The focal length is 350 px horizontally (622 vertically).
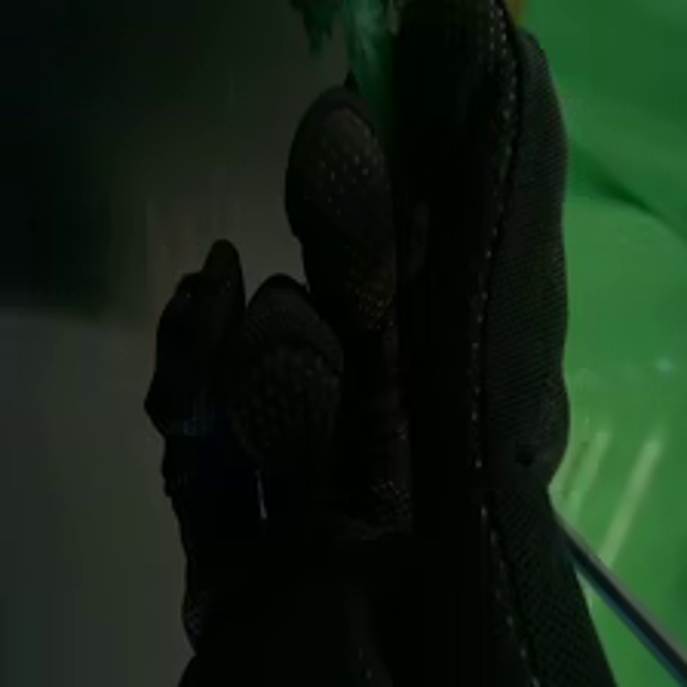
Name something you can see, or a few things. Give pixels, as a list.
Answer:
- green sprig (369, 47)

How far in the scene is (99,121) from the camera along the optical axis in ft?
0.50

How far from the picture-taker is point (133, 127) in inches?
6.25

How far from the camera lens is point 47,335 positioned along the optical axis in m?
0.17

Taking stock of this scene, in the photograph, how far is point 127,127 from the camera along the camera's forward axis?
0.16 meters
